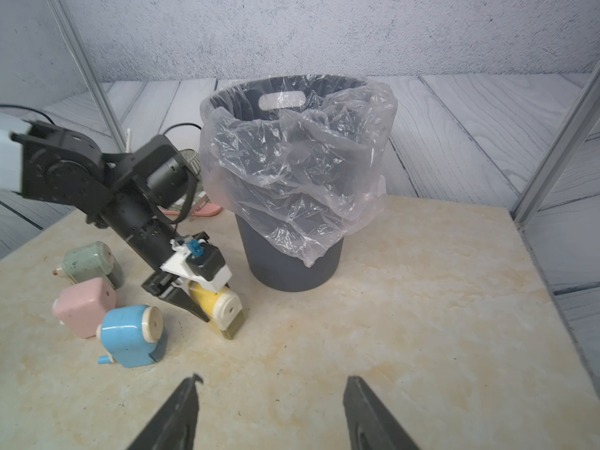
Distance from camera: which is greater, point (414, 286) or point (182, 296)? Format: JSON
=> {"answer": "point (414, 286)"}
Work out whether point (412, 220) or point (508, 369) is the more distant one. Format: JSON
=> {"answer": "point (412, 220)"}
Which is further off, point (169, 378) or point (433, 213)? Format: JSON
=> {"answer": "point (433, 213)"}
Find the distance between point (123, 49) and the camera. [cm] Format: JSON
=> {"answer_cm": 66.7}
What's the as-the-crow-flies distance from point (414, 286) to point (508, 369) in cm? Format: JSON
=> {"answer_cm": 15.1}
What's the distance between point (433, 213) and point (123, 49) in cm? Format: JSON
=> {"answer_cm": 89.1}
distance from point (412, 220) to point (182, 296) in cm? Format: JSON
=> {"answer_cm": 49.6}
